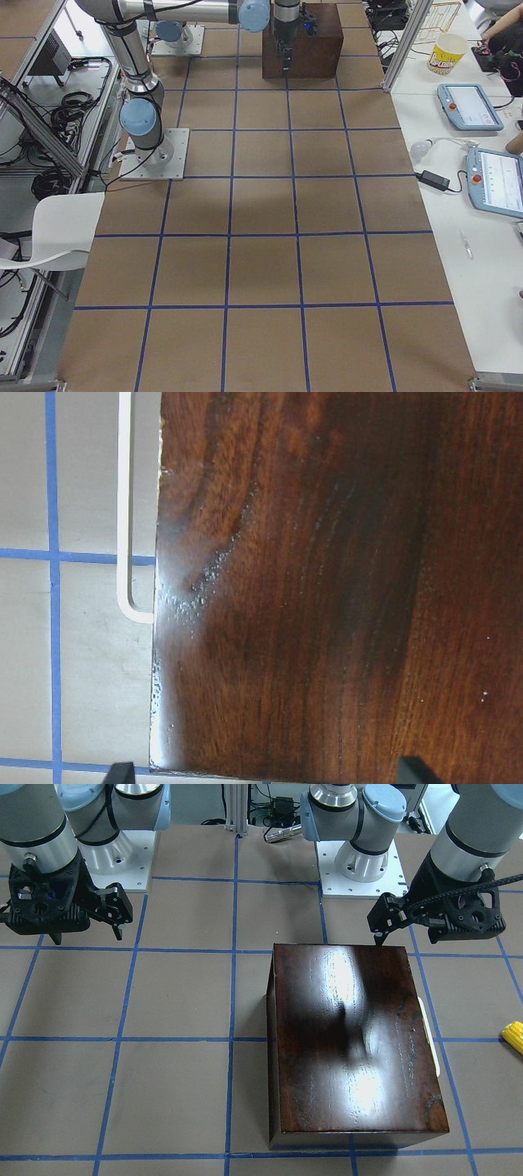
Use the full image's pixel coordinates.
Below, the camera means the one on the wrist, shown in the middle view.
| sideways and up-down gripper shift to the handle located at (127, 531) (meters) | 0.088 left and 0.101 up |
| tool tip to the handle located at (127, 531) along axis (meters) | 0.160 |
